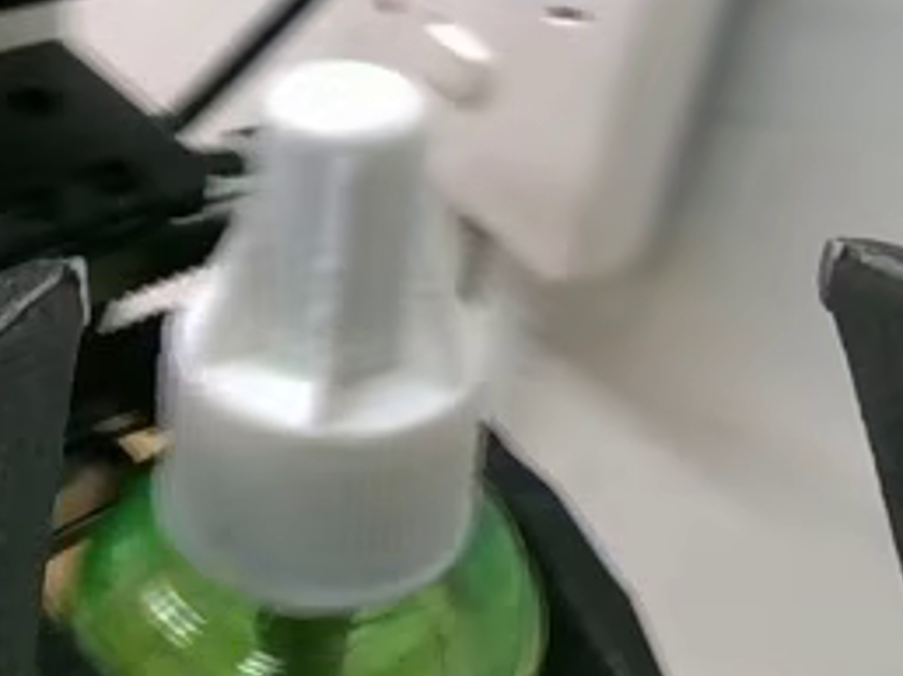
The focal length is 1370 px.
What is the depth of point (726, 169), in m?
0.298
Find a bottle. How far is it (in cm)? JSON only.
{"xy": [316, 611], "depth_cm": 12.2}
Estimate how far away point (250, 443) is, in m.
0.115
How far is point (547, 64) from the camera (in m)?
0.284
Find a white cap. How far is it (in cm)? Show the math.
Pixel: (323, 359)
Edges: (173, 331), (477, 344)
Apparent size = √((477 − 173)² + (344 − 331)²) = 304 px
True size ≈ 2.7 cm
Distance from the camera = focal length × true size / apparent size = 1370 × 2.7 / 304 = 12.2 cm
